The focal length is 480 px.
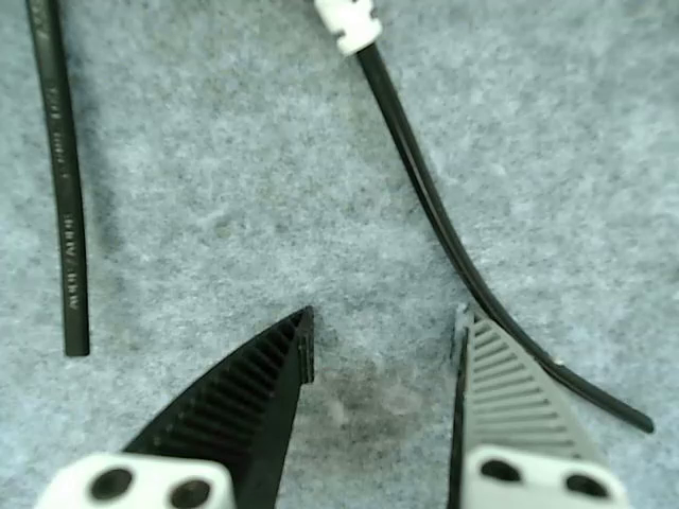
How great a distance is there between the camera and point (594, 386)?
0.130 meters

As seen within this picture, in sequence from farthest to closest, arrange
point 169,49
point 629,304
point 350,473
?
point 350,473 → point 629,304 → point 169,49

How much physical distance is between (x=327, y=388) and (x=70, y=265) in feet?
0.233

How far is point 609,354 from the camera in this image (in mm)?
126

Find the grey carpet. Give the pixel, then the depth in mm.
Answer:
(213,212), 111 mm

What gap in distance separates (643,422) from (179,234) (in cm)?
13.4

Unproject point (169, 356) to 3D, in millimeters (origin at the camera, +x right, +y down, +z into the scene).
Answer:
(-46, 27, 129)

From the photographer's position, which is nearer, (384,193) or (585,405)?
(384,193)

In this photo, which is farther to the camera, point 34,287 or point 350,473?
point 350,473

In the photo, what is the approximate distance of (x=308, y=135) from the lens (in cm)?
10.3

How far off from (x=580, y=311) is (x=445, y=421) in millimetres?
48

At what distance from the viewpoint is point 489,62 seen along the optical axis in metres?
0.096

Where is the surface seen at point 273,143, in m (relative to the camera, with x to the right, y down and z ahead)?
(-0.015, -0.024, 0.104)

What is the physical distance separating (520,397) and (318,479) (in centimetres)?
8.6

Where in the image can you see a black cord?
(424, 191)

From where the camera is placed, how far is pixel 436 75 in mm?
97

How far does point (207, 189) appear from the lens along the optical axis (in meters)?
0.109

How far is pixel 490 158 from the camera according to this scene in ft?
0.342

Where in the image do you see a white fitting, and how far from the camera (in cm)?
(345, 23), 8.5 cm

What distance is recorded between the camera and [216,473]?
0.069 meters
